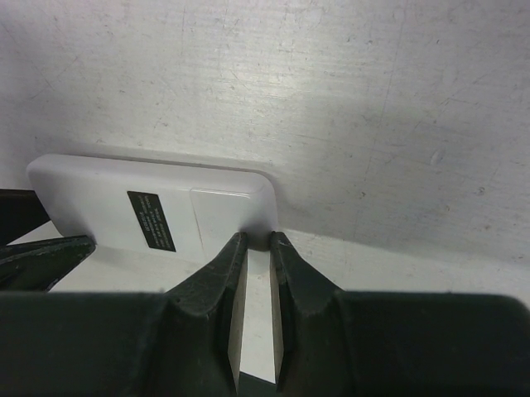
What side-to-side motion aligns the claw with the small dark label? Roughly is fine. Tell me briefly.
My estimate is 0.05 metres left.
